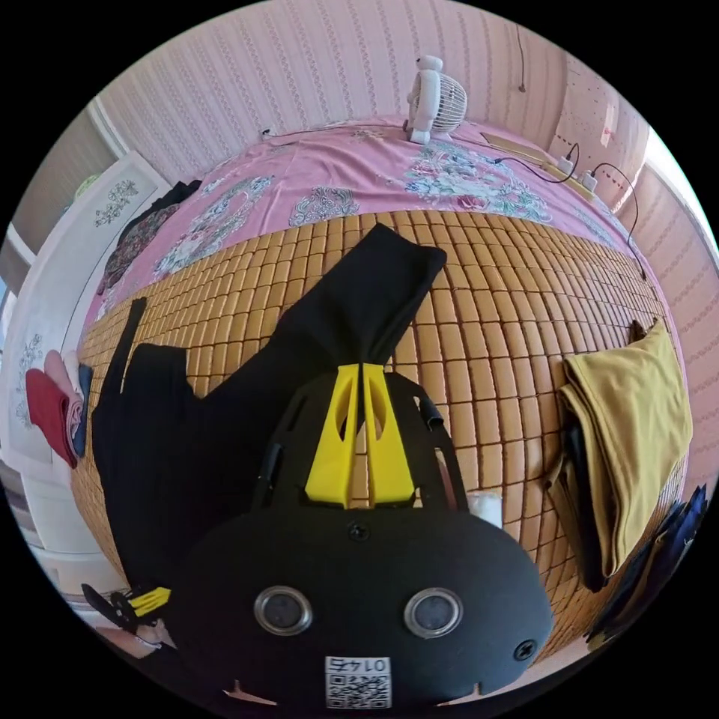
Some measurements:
- sensor-to-point (201, 414) distance: 18 centimetres
- range offset point (476, 284) behind point (404, 553): 15 centimetres
- point (279, 308) depth: 21 centimetres
- more remote of point (420, 269) and point (394, 201): point (394, 201)
- point (502, 380) camera distance: 15 centimetres
- 3D distance between point (404, 553) and point (394, 201): 35 centimetres
